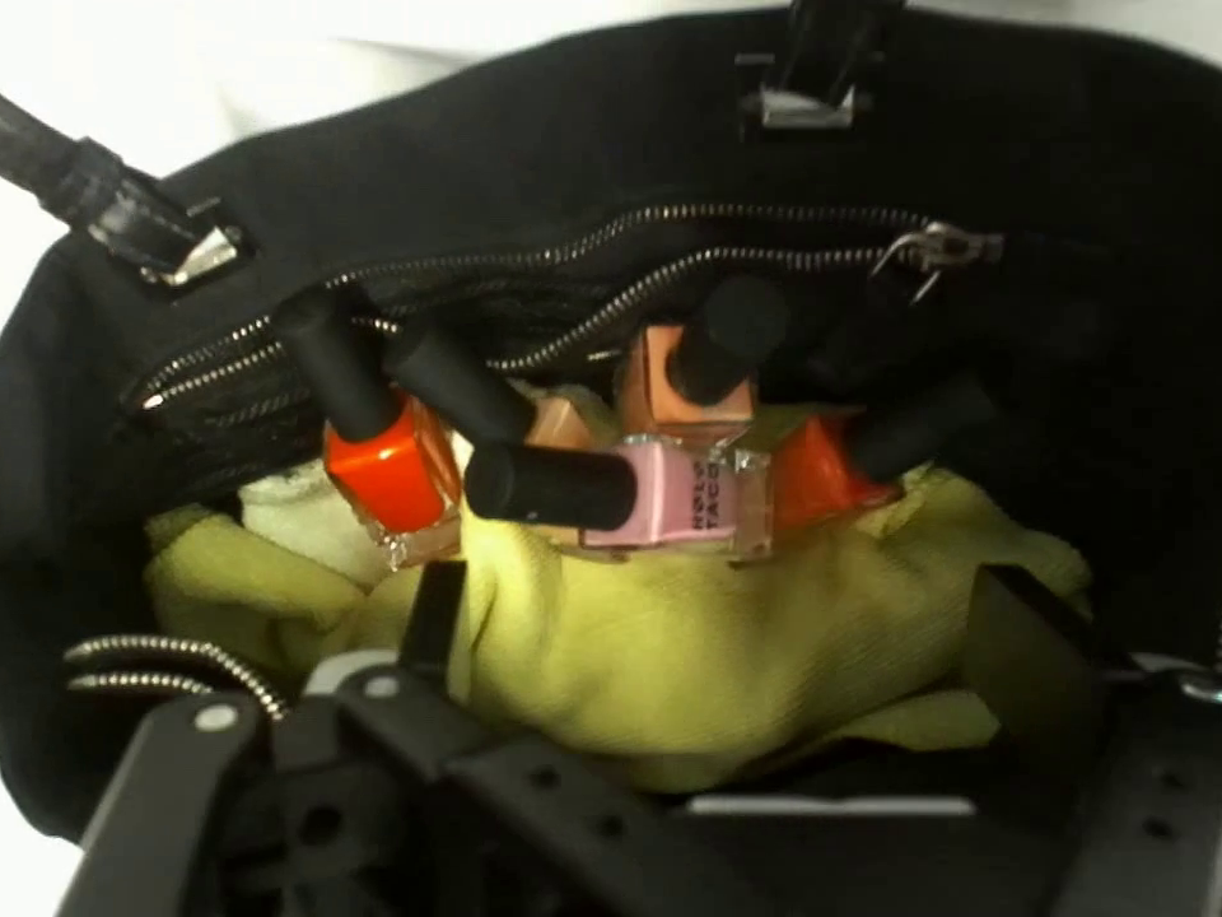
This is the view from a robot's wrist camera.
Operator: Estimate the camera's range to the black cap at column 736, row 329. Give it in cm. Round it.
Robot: 18 cm from the camera.
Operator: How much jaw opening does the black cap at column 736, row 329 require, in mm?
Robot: About 17 mm, judging by the image.
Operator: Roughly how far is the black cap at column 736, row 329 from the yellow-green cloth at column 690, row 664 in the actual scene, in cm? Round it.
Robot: It's about 10 cm.
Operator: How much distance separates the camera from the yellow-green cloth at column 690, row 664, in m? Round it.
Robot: About 0.24 m from the camera.
